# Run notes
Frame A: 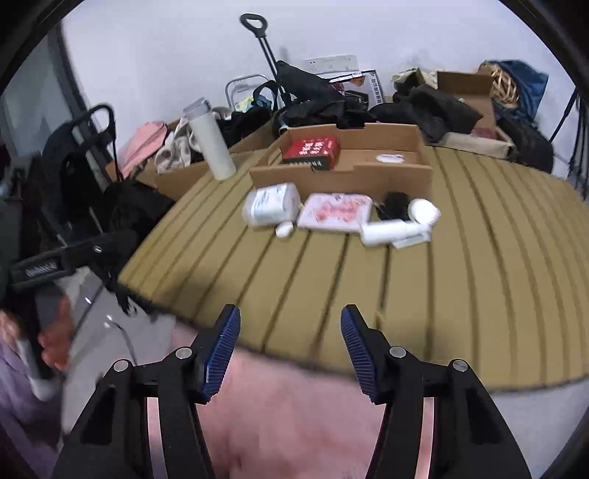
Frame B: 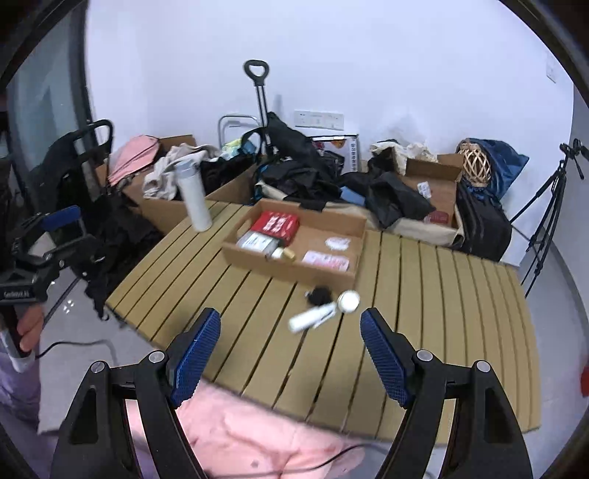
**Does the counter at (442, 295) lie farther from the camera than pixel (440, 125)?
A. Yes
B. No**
B

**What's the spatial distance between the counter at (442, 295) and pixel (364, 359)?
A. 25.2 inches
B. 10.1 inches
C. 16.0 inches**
B

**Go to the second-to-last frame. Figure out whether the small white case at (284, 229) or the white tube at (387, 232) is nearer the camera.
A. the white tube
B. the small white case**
A

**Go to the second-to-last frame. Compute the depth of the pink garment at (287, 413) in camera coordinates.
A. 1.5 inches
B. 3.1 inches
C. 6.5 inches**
C

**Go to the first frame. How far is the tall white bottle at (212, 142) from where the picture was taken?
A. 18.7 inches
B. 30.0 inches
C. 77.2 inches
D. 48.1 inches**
A

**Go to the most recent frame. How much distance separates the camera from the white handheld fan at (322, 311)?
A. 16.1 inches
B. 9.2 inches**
A

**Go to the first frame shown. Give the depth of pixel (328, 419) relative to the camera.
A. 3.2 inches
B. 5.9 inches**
B

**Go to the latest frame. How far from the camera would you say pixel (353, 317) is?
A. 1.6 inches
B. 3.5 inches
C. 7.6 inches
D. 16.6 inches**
D

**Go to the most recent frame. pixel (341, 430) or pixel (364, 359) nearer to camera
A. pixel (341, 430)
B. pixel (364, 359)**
A

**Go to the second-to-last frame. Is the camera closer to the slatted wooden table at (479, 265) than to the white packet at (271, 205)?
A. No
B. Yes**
B

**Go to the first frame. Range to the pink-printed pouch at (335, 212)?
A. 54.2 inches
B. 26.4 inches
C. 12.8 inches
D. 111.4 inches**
C

